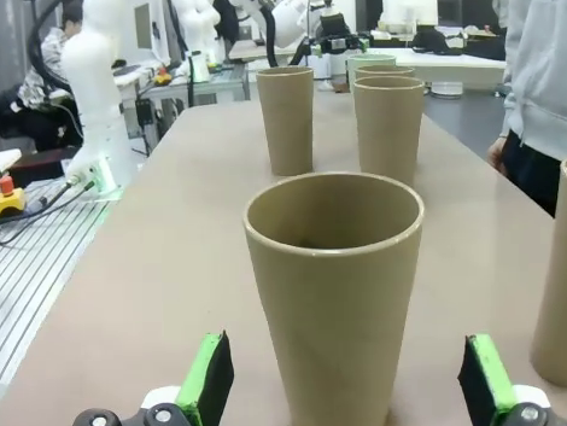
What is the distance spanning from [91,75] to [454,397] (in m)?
0.947

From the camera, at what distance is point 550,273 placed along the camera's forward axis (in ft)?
0.856

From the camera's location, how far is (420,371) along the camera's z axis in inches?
12.13

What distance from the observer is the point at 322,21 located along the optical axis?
3.040 feet

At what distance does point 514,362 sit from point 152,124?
255.0cm

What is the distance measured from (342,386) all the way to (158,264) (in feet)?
1.026

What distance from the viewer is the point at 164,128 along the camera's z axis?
2.640 m

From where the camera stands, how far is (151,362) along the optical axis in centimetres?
34.2

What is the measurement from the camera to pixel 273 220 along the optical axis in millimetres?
243

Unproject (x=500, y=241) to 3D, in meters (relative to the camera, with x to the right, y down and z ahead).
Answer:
(0.246, 0.033, 0.455)

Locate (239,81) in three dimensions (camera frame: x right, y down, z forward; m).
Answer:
(-0.265, -0.771, 2.484)

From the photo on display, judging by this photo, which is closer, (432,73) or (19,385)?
(19,385)

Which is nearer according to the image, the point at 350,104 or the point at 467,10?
the point at 350,104

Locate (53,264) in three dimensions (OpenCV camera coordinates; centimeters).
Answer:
(-44.9, 9.8, 76.7)

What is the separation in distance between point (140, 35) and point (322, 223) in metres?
3.482

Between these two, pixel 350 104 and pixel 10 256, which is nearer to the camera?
pixel 10 256

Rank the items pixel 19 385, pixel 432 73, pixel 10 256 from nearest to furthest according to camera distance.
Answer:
pixel 19 385
pixel 10 256
pixel 432 73

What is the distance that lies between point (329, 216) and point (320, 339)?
0.269 ft

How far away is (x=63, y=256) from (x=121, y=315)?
1.589 ft

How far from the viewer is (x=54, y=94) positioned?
2.721 metres

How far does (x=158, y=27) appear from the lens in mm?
3157

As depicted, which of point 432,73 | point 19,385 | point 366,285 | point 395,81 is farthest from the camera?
point 432,73

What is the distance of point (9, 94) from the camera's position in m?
2.844
